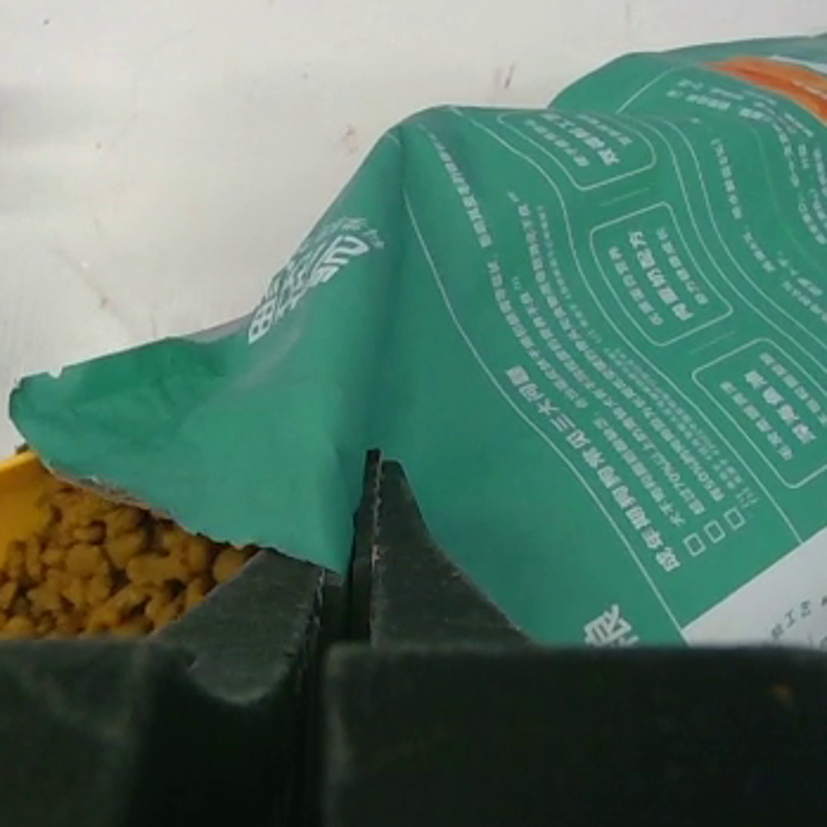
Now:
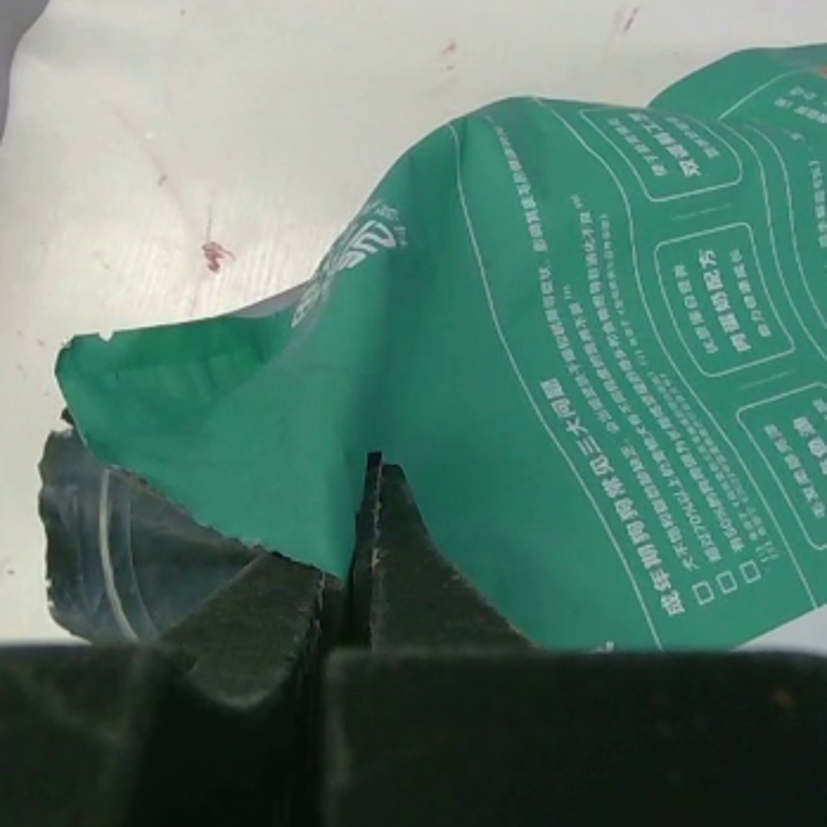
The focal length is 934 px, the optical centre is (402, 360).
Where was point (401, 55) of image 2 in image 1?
[306, 147]
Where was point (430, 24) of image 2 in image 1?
[327, 115]
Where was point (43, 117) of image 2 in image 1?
out of view
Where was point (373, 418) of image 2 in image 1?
moved
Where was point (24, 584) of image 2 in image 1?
hidden
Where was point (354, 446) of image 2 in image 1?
moved
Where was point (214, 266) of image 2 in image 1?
hidden
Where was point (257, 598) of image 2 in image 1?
on the gripper
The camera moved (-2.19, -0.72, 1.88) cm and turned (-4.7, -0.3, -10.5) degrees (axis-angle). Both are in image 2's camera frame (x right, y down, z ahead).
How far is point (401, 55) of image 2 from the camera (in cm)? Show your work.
Same point in image 1: (306, 147)
Lens distortion: small
Without the rotation = (306, 147) rotated by (4.7, 0.3, 10.5) degrees = (357, 51)
Parallax in x = 357 - 401 = -44 px
Pixels from centre = 357 - 402 = -45 px
Depth = (focal length · move right - pixels from centre · move ahead) / parallax = (934 · (-2.19) - (-45) · 1.88) / (-44) = (-2045.46 - (-84.6)) / (-44) = -1960.86 / (-44) = 44.6 cm
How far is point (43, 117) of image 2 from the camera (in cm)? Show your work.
Same point in image 1: out of view, so can't triangulate
Depth by eye ≈ 49.0 cm
